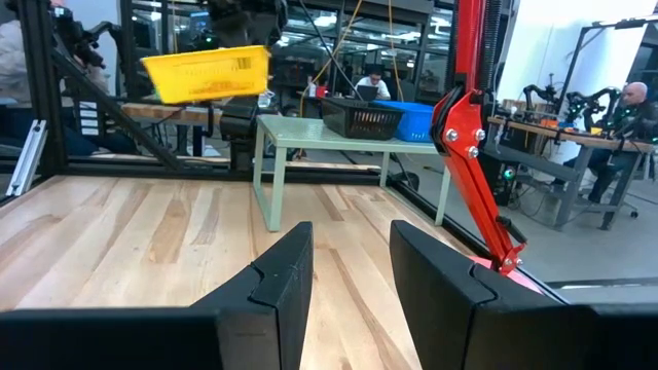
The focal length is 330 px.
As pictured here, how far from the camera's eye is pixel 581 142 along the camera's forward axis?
2657 millimetres

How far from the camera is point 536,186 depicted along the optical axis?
10.353 feet

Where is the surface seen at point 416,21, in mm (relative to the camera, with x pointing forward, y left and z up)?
(4704, -1243, 2281)

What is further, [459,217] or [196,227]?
[459,217]

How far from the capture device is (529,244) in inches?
102.91

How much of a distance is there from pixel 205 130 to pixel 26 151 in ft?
3.487

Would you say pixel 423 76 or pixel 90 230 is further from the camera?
pixel 423 76

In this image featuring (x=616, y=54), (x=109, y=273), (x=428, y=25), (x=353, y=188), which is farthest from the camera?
(x=428, y=25)

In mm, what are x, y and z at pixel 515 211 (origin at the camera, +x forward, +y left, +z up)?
(3270, -1828, -270)

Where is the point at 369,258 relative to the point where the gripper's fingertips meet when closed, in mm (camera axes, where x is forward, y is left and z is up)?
(383, -50, -91)

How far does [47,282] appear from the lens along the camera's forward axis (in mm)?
361

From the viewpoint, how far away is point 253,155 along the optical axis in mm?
746

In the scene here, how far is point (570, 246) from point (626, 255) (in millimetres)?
413

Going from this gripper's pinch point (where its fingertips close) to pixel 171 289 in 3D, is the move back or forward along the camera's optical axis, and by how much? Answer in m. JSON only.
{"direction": "forward", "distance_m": 0.268}

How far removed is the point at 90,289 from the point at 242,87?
29.7 cm

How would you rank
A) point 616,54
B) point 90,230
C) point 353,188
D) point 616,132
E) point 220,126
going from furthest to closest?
point 616,54 > point 616,132 > point 353,188 > point 220,126 > point 90,230

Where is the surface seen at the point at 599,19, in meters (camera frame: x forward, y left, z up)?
(3.526, -2.871, 1.739)

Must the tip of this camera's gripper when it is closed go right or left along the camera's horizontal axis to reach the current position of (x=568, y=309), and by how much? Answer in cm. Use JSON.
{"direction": "right", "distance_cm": 1.9}

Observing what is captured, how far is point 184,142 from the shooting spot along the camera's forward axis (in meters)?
2.890

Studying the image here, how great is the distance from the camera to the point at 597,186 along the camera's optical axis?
3004 millimetres

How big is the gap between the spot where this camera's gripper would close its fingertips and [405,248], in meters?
0.019

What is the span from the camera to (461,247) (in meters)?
0.556

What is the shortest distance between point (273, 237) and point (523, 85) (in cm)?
393.2

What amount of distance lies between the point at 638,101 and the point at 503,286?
3842 mm

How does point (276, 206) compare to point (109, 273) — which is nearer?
point (109, 273)

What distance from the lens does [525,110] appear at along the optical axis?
346.1cm

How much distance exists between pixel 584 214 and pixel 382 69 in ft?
9.576
